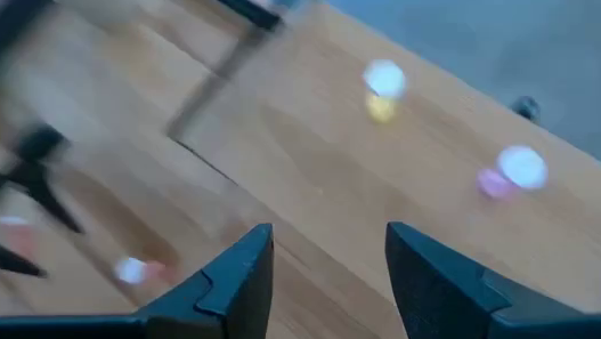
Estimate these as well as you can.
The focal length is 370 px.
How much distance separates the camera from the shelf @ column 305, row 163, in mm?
~338 mm.
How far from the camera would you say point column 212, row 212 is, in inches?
~19.5 in.
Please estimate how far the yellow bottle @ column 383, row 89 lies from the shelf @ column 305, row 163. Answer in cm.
~10.0 cm.
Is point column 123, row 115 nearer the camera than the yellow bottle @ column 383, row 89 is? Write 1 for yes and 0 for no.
0
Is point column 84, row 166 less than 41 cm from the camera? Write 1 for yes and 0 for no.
0
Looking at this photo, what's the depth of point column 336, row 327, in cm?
~43.6 cm.
